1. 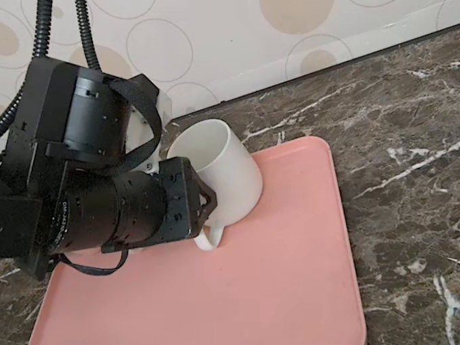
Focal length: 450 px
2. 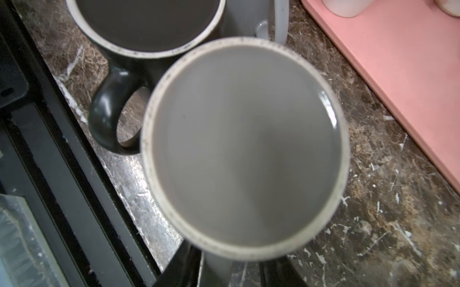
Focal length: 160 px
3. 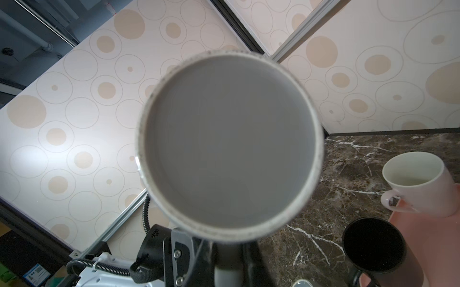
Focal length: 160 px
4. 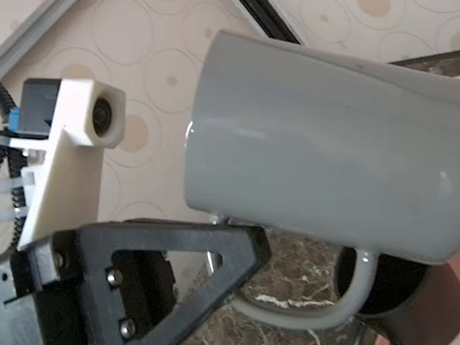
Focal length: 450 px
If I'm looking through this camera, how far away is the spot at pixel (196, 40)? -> 79.3 centimetres
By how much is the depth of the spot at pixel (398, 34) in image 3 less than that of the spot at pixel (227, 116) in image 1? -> 30.4 centimetres
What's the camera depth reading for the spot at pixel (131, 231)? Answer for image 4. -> 20.2 centimetres
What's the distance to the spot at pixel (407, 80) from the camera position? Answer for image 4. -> 16.2 centimetres
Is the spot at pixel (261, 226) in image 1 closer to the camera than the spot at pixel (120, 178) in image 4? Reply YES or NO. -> YES
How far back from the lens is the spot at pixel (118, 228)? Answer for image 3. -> 59.0 centimetres
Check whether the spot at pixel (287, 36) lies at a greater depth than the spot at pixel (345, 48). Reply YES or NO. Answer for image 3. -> YES
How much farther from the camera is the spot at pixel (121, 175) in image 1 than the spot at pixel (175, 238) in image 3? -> 19.4 centimetres
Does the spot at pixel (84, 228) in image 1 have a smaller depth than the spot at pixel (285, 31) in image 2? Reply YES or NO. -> NO
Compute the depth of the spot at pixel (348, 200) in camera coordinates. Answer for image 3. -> 46.0 centimetres
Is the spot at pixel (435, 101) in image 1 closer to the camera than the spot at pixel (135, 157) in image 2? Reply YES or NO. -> NO
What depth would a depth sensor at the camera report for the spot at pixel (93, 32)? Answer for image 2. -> 7.5 centimetres
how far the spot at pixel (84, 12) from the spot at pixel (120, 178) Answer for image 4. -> 24.9 centimetres
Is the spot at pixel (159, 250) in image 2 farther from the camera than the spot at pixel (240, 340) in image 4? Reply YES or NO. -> NO
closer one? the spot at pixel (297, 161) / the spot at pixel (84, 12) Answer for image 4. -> The spot at pixel (297, 161)
